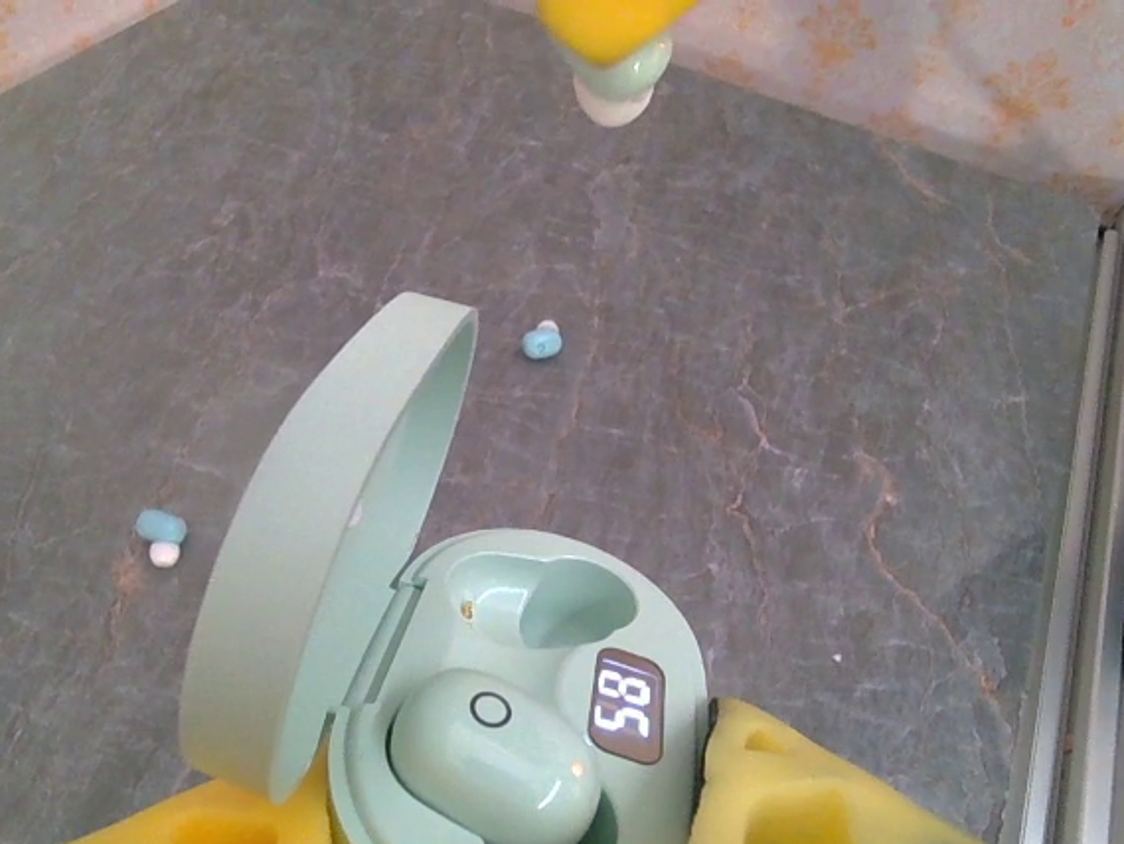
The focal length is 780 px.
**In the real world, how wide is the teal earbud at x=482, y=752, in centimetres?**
About 1.4 cm

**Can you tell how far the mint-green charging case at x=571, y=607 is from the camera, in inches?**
About 4.3 in

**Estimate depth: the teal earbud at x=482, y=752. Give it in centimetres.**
About 7.1 cm

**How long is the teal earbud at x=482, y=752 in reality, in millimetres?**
About 21 mm

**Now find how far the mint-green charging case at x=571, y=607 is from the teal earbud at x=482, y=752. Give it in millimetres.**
About 40 mm

